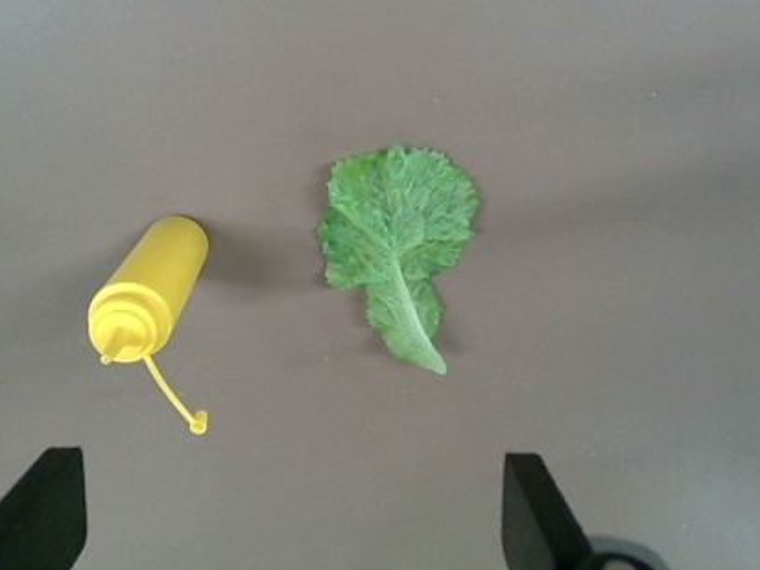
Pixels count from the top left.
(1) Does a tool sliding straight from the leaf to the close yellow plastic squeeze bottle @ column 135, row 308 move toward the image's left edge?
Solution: yes
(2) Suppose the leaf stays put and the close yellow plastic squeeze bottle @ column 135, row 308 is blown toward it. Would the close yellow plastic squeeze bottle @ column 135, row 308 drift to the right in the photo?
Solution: yes
